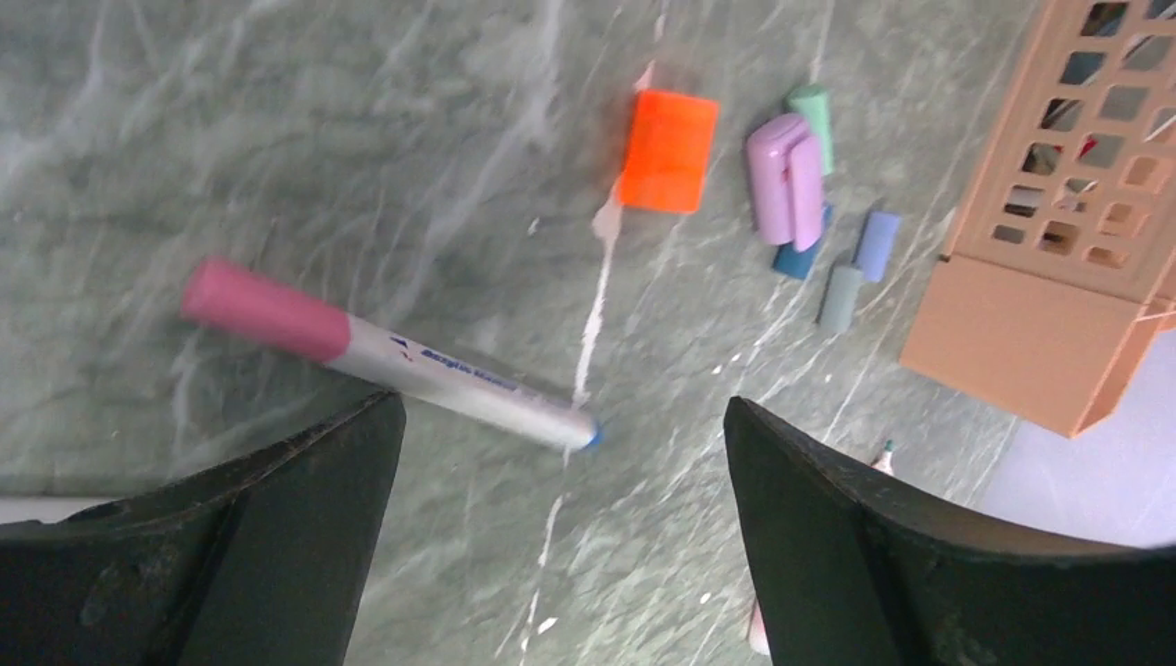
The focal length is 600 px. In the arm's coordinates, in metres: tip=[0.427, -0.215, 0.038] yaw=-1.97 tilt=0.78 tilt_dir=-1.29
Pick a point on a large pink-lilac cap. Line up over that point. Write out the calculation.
Large pink-lilac cap: pixel (235, 301)
Where the gripper would land: (500, 361)
Offset right in the image: about -0.062 m
Offset up in the image: about 0.034 m
Image right, in the arm's axes = (cos(yaw), sin(yaw)) = (cos(-1.97), sin(-1.97)) = (-0.389, -0.921)
Image up, in the arm's axes = (-sin(yaw), cos(yaw)) = (0.921, -0.389)
Move = offset right * image right + offset up * image up = -0.062 * (-0.389, -0.921) + 0.034 * (0.921, -0.389) = (0.055, 0.044) m
Goal = tip + move = (0.427, -0.215) + (0.055, 0.044) = (0.482, -0.171) m
Length of the move = sqrt(0.055^2 + 0.044^2) = 0.070 m
Already lined up (within 0.02 m)? 0.070 >= 0.02, so no
